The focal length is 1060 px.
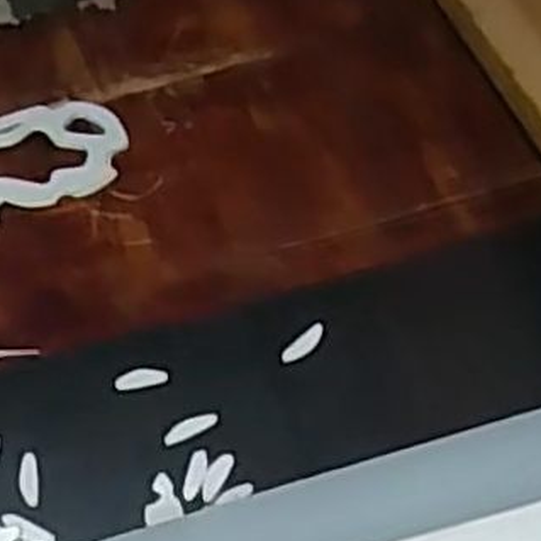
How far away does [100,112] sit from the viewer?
0.748m

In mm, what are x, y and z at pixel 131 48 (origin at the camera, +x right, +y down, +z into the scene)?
(-103, -164, 793)

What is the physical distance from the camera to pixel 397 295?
637 mm

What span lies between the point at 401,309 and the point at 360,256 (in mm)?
52

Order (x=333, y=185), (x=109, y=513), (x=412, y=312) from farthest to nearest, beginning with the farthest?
(x=333, y=185), (x=412, y=312), (x=109, y=513)

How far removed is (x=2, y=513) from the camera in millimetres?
570

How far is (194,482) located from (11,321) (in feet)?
0.530

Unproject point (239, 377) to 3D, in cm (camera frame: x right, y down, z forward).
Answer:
(-1.8, 6.3, 61.5)

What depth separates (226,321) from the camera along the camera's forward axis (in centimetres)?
64.0

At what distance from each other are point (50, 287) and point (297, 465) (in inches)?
8.09

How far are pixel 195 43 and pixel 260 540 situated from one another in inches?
16.02

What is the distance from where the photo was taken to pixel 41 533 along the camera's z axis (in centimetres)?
56.3

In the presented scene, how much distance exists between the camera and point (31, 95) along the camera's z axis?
0.762 meters

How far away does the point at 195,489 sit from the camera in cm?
57.7

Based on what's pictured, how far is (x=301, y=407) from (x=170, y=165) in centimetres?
20.9

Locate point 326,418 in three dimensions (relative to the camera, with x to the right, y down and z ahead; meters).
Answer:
(0.031, 0.082, 0.585)

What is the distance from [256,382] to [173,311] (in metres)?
0.075

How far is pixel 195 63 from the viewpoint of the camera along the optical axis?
0.779 m

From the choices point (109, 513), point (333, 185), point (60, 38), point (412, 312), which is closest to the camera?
point (109, 513)

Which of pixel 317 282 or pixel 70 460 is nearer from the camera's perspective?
pixel 70 460

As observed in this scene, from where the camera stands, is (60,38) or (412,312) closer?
(412,312)

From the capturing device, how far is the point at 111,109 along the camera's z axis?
0.759m
